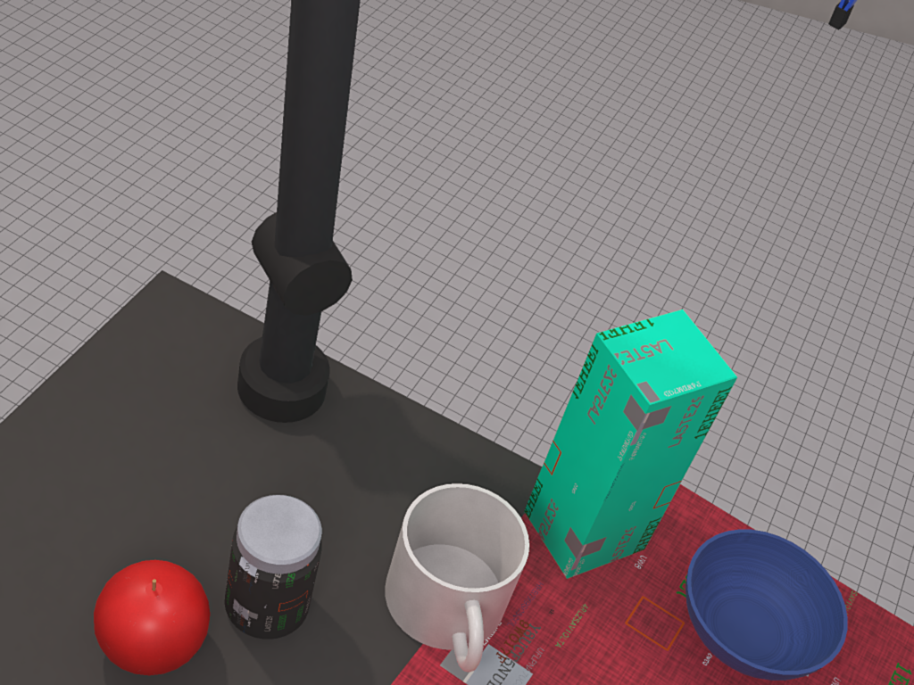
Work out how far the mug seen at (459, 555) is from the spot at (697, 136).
~6.0 ft.
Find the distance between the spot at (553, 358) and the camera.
~7.1 ft.
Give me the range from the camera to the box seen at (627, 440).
~2.9 ft.
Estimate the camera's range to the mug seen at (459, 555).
~3.2 ft.
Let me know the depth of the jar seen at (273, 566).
~2.8 ft.
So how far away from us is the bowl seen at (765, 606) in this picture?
~3.3 ft.
